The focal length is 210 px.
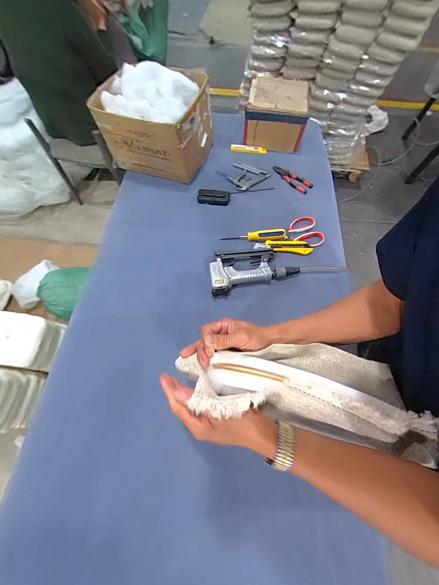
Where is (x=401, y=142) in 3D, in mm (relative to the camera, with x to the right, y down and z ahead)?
(1684, -1394, 1957)

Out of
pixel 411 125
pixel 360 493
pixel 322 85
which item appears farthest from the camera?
pixel 411 125

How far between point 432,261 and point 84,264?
1615 mm

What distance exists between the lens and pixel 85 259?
1383 millimetres

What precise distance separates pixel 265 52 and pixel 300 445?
5.621 ft

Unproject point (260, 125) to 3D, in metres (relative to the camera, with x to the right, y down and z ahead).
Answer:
(0.143, -0.585, 0.739)

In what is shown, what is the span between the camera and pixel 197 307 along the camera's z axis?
60.0cm

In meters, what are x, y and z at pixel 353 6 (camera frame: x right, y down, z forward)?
(0.588, -1.258, 0.928)

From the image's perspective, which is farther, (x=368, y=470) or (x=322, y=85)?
(x=322, y=85)

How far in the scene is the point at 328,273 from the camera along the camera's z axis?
0.622 metres

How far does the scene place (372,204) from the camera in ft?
5.330

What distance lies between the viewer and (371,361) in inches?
13.10

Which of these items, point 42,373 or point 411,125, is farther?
point 411,125

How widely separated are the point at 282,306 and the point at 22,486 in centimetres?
71.9

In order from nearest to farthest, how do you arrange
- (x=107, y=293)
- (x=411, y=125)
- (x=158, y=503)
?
(x=158, y=503), (x=107, y=293), (x=411, y=125)

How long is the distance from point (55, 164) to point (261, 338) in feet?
6.177

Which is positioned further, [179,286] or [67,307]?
[67,307]

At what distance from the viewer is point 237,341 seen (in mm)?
317

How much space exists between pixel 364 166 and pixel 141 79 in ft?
5.889

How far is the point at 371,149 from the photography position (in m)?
1.991

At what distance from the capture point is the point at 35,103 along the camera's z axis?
3.988 ft

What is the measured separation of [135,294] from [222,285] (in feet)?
0.809

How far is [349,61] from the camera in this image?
44.43 inches
